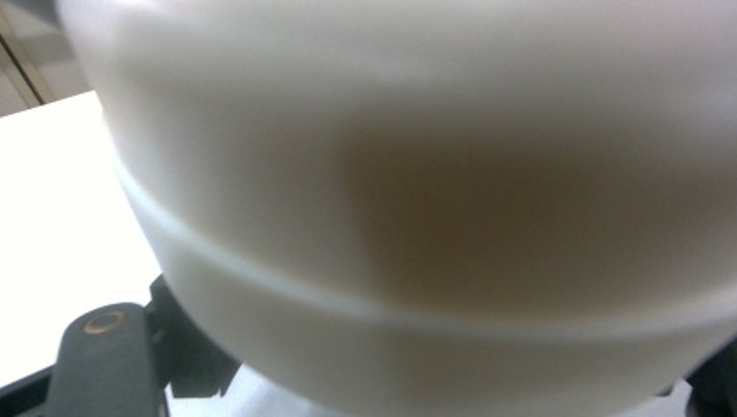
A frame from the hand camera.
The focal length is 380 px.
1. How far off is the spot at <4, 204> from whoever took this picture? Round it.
18 cm
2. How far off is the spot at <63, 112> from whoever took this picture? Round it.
28 cm
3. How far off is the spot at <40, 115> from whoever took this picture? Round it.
27 cm
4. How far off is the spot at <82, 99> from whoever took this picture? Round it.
29 cm
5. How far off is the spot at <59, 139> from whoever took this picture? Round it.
25 cm
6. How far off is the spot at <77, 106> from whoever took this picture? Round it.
28 cm
